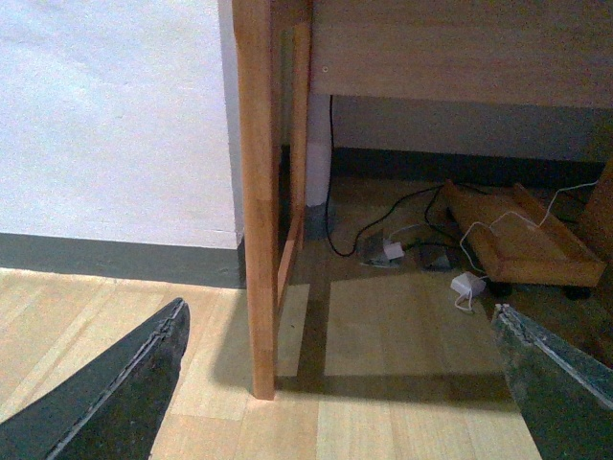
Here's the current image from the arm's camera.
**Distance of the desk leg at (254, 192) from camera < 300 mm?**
Nope

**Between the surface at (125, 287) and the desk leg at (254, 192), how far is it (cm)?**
Around 60.9 cm

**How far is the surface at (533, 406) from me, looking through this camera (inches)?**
Around 3.4 in

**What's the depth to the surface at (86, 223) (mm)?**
Around 818 mm

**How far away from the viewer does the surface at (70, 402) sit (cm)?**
Around 6.5 cm

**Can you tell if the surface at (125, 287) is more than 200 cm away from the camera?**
Nope

